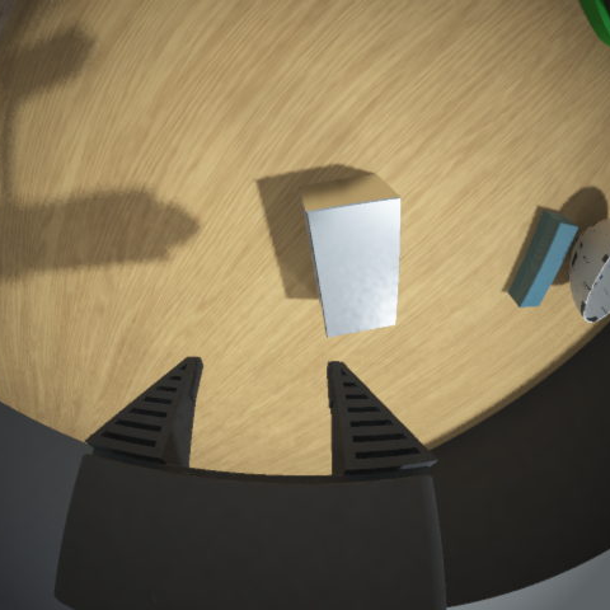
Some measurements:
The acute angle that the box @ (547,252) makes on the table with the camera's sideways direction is 88 degrees.
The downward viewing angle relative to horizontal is 48 degrees.
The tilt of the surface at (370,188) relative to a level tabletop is 90 degrees.
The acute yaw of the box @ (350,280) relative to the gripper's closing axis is 78 degrees.
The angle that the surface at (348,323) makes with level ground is 0 degrees.
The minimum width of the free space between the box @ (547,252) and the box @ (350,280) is 150 mm.
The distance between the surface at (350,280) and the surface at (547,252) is 193 mm.
